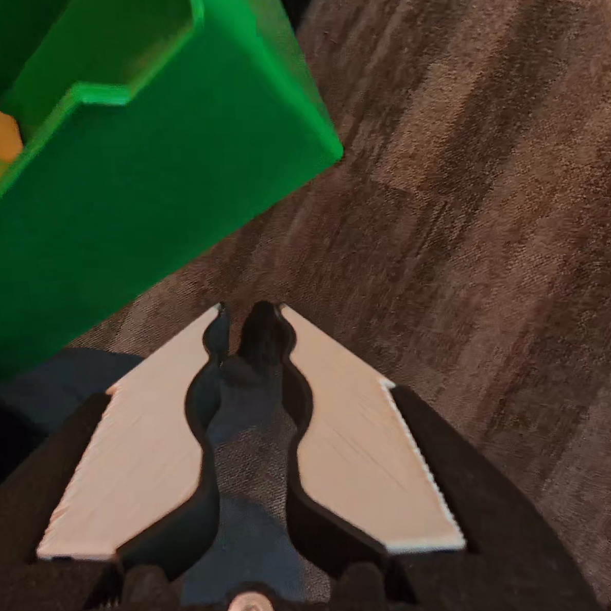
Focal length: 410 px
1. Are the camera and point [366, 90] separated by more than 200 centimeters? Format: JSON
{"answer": false}
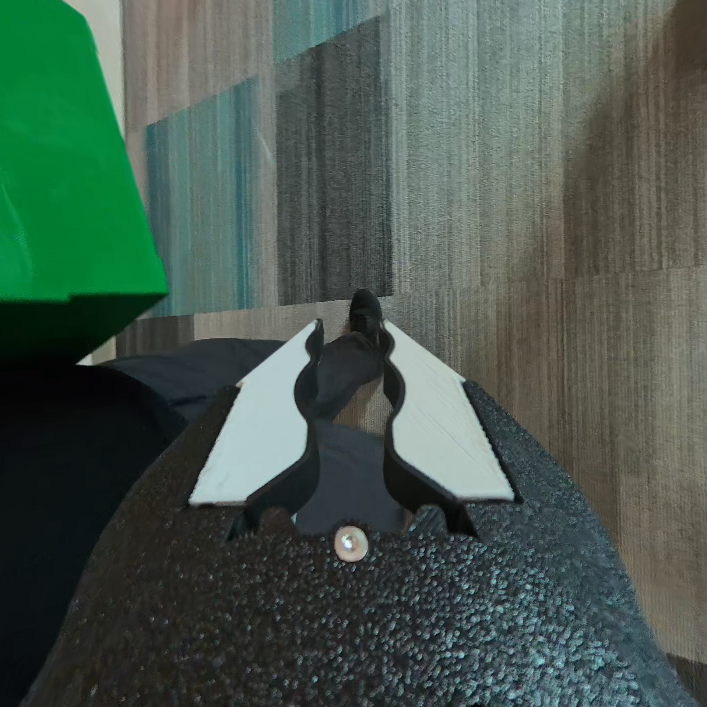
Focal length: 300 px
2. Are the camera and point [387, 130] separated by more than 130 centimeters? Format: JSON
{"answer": false}
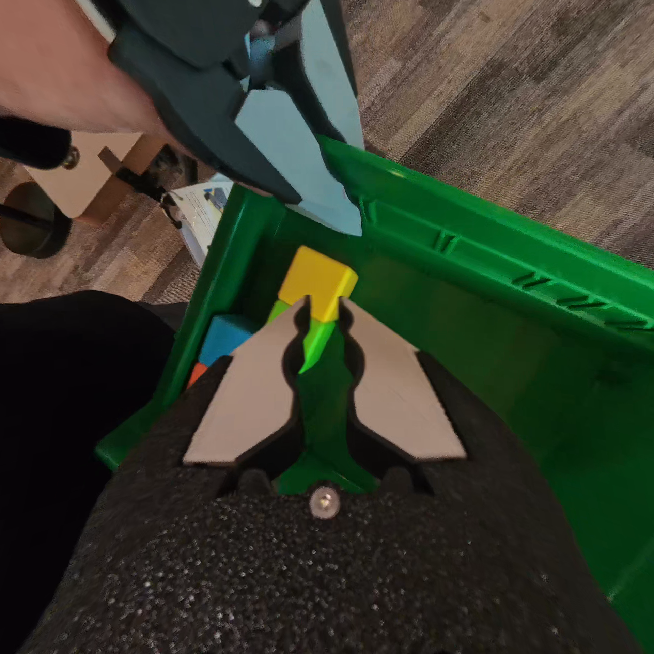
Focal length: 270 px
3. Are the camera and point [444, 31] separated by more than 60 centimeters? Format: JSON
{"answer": true}
